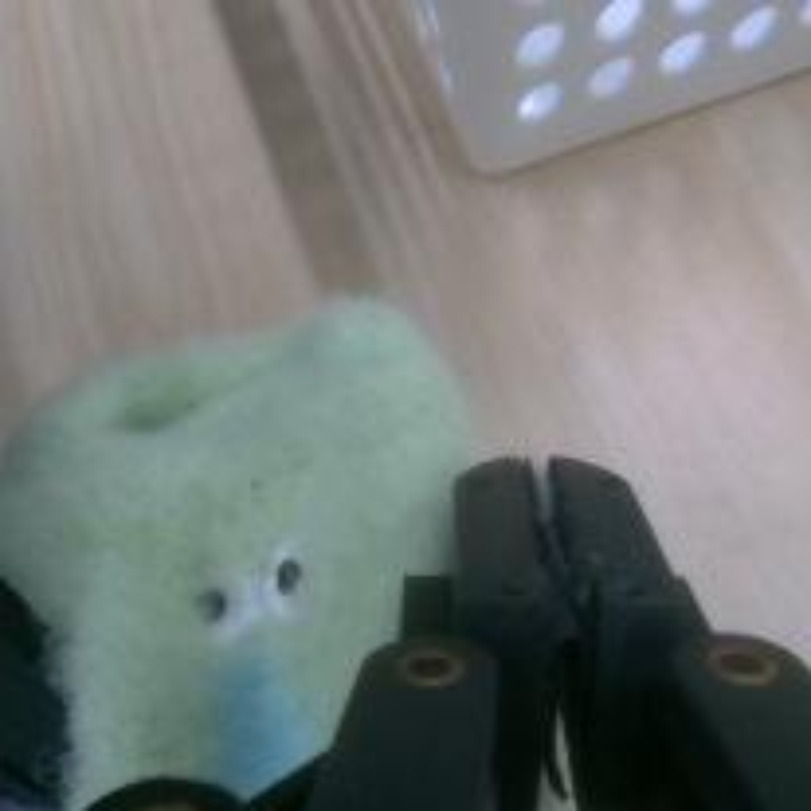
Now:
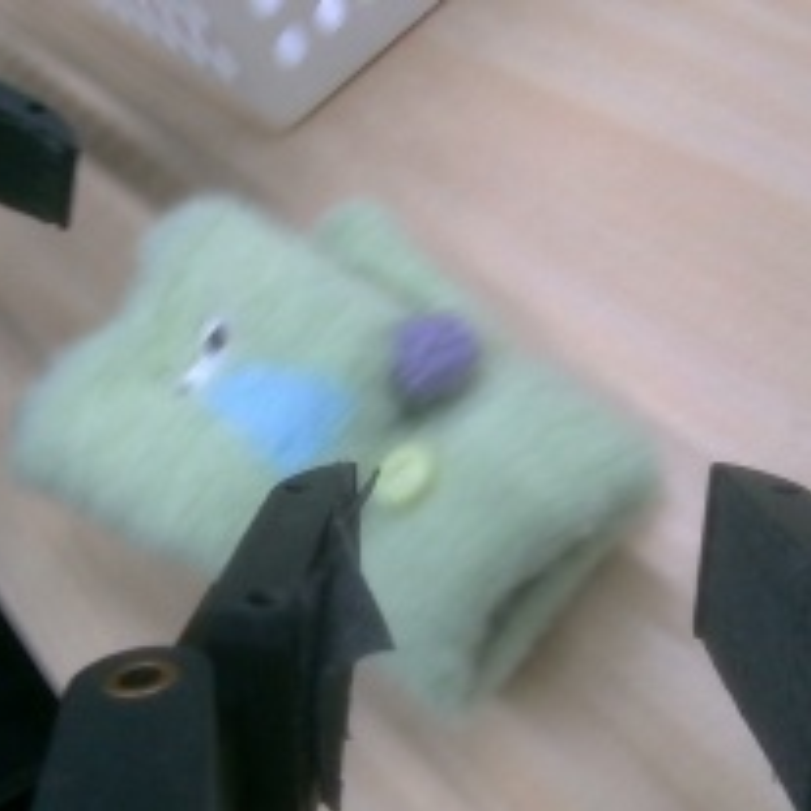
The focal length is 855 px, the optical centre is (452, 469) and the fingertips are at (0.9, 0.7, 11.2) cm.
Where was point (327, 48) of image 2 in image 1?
[578, 114]
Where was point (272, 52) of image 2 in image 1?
[514, 101]
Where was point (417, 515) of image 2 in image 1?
out of view
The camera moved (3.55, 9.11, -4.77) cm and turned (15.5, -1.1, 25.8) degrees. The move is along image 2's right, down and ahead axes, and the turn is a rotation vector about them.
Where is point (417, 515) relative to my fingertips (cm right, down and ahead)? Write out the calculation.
In image 1: out of view, so can't triangulate
Estimated depth ~ 13.0 cm
Right of the camera = (x - centre x) * depth / focal length = (417 - 452) * 13.0 / 855 = -0.5 cm
Down from the camera = (y - centre y) * depth / focal length = (515 - 469) * 13.0 / 855 = 0.7 cm
From the fingertips = (right, down, depth) - fingertips = (-0.5, 0.7, 13.0) - (0.9, 0.7, 11.2) = (-1.4, 0.0, 1.8) cm
Between the fingers? no
